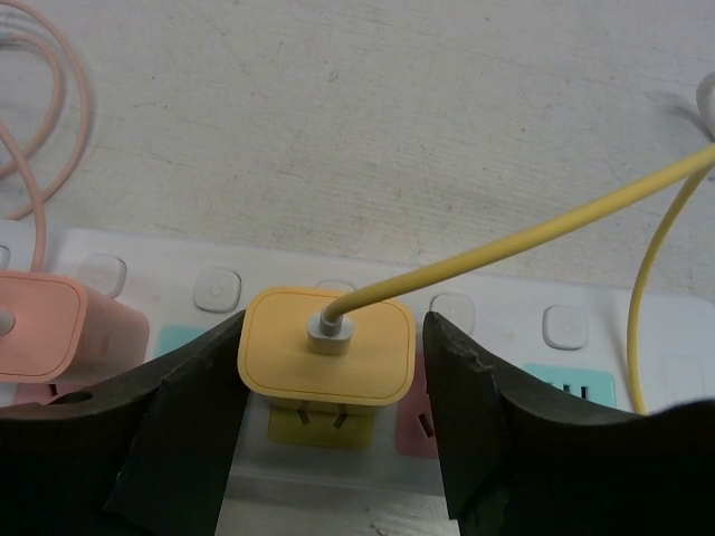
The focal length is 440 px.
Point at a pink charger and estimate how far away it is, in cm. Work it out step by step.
Position in the image: (65, 334)
Edges: (71, 383), (75, 280)
Size in the image = sqrt((75 - 71)^2 + (383 - 280)^2) = 103 px
True size ≈ 2.7 cm
Depth = focal length * true size / size in the image = 440 * 2.7 / 103 = 11.5 cm
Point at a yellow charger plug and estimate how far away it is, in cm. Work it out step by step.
Position in the image: (353, 371)
Edges: (242, 341), (414, 360)
Size in the image = sqrt((414 - 242)^2 + (360 - 341)^2) = 173 px
True size ≈ 4.2 cm
Depth = focal length * true size / size in the image = 440 * 4.2 / 173 = 10.7 cm
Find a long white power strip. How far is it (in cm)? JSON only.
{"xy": [515, 317], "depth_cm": 15.7}
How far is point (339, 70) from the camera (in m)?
0.221
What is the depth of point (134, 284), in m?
0.155
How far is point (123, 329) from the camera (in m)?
0.131
